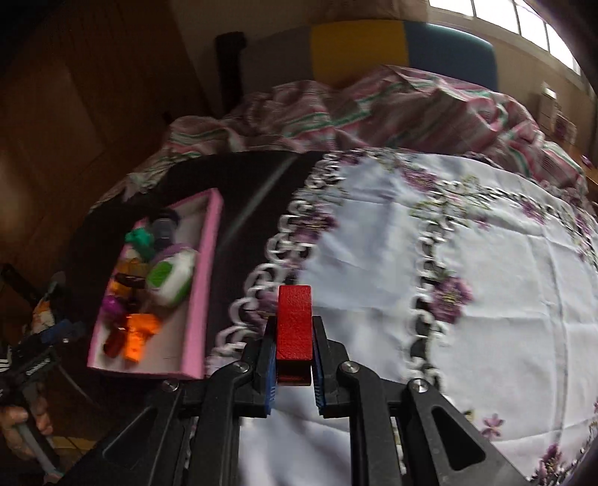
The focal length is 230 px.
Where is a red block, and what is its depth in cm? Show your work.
Location: (293, 331)
Endpoints: (277, 335), (312, 335)
Size in the image = 312 − 277 = 35 px
True size ≈ 1.5 cm
Distance = focal length × true size / size in the image = 230 × 1.5 / 35 = 9.9 cm
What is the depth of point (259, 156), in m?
0.482
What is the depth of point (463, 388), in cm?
14.3
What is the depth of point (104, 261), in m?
0.399
